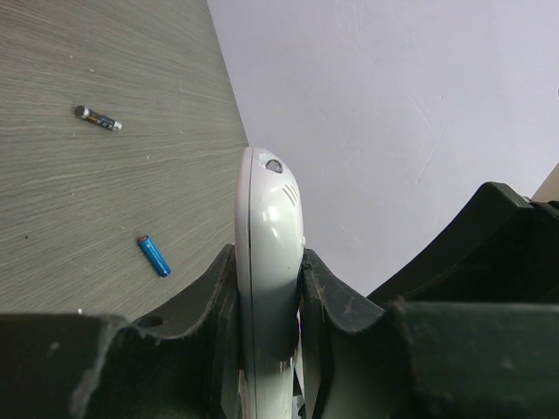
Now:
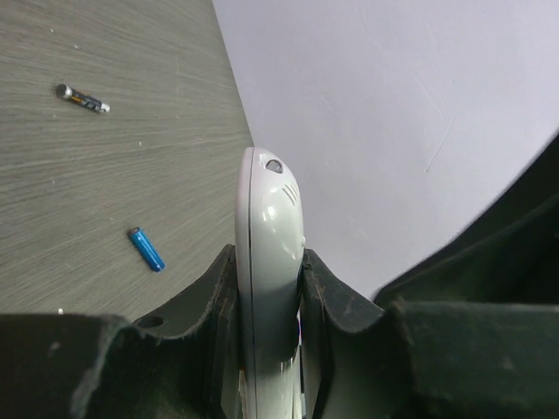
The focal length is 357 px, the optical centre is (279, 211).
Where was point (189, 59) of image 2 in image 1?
[192, 76]
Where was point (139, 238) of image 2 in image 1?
[148, 245]
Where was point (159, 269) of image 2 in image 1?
[165, 274]
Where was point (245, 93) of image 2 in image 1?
[243, 107]
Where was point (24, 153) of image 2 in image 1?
[49, 168]
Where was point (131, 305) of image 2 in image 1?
[141, 307]
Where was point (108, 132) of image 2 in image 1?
[119, 148]
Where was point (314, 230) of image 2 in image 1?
[311, 238]
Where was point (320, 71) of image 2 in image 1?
[315, 86]
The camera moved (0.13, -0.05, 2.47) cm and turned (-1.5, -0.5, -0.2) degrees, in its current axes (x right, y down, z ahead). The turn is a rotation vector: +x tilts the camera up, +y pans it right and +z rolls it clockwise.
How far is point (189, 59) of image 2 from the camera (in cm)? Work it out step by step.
Match in image 1: (192, 76)
Lens distortion: small
With the camera's turn undone = (192, 76) rotated by (1.5, 0.5, 0.2) degrees = (195, 65)
Disparity in x = 195 - 189 = 6 px, too small to triangulate
Estimated depth: about 48.8 cm
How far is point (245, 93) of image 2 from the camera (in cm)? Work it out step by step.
Match in image 1: (243, 107)
Lens distortion: small
With the camera's turn undone = (243, 107) rotated by (1.5, 0.5, 0.2) degrees = (246, 97)
Disparity in y = 97 - 93 = 4 px, too small to triangulate
Estimated depth: about 70.0 cm
